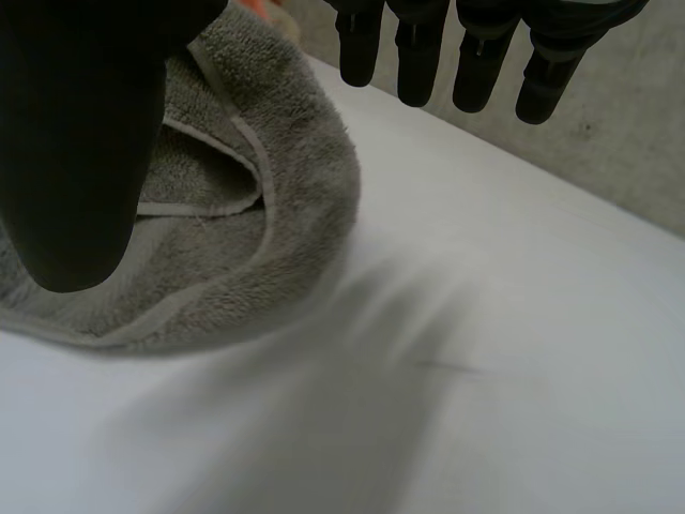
**Question:** Which of these two is further from the camera: the surface at (499, 262), the surface at (624, 155)? Answer in JSON.
**Answer:** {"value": "surface at (624, 155)"}

**Question:** distance camera the surface at (410, 183)
Use cm. Answer in JSON.
**Answer:** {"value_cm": 41.3}

**Question:** how far is it the surface at (499, 262) to the surface at (624, 155)
Use cm. Answer in JSON.
**Answer:** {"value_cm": 38.0}

**Question:** I'm trying to figure out if the surface at (125, 418) or the surface at (452, 262) is closer to the camera. Which? Answer in JSON.
**Answer:** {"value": "surface at (125, 418)"}

